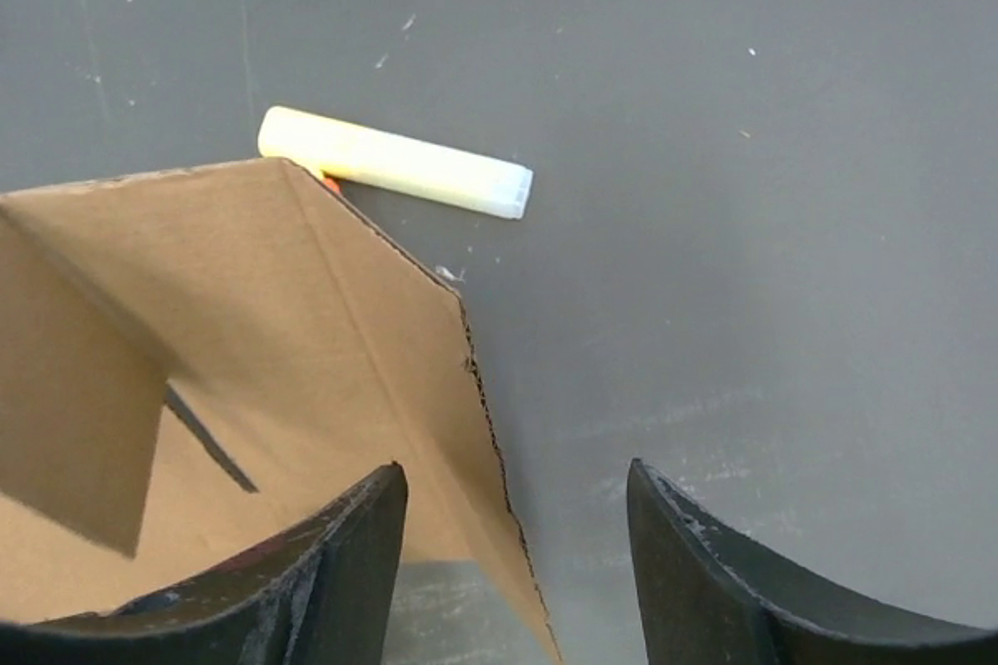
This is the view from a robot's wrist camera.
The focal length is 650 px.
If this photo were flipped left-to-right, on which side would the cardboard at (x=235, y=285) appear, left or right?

Right

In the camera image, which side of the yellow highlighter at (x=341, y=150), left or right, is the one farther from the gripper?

Left

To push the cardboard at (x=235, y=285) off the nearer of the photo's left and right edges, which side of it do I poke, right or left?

Right

